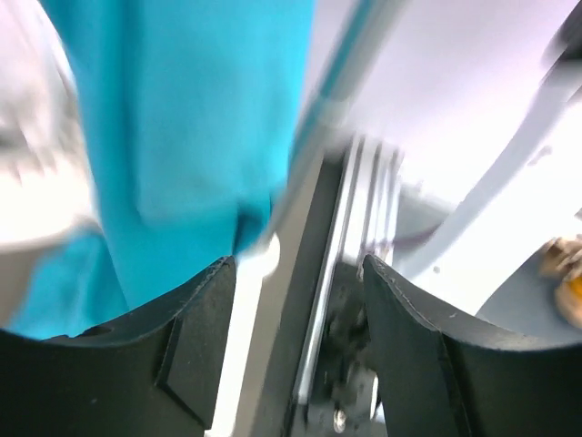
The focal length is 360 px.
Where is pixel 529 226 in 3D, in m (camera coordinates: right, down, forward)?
(0.154, 0.005, 0.231)

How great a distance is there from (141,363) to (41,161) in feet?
1.301

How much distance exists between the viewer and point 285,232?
1.524ft

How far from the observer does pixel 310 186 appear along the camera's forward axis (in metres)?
0.516

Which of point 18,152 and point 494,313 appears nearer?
point 18,152

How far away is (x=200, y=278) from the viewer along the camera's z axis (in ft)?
0.388

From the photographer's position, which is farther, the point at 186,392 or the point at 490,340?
the point at 186,392

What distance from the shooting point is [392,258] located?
499 millimetres

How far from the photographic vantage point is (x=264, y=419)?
0.354m

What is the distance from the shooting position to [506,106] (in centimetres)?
47.1

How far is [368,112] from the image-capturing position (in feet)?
1.816

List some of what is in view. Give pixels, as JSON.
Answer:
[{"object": "teal cloth", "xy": [182, 117]}]

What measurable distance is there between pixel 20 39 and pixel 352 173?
1.364ft

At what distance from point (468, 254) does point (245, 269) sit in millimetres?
254

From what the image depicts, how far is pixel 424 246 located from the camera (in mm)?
287

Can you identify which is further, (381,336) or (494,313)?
(494,313)

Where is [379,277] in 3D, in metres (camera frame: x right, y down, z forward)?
(0.028, 0.019, 0.119)

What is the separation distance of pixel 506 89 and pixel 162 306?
0.506 m
